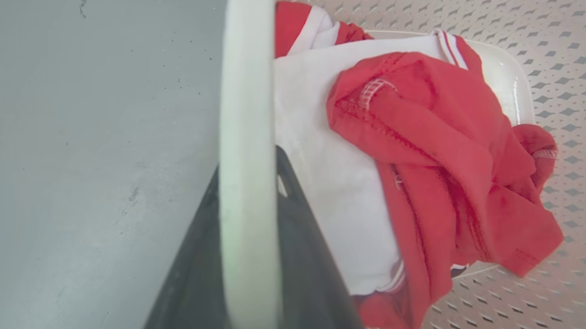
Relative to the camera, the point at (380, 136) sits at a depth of 17.8 cm.
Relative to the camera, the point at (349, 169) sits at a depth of 19.4 cm.
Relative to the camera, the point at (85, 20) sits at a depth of 42.2 cm.
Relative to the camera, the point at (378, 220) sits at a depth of 19.6 cm.
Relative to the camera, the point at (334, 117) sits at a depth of 18.4 cm.
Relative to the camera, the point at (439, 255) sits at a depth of 19.1 cm.
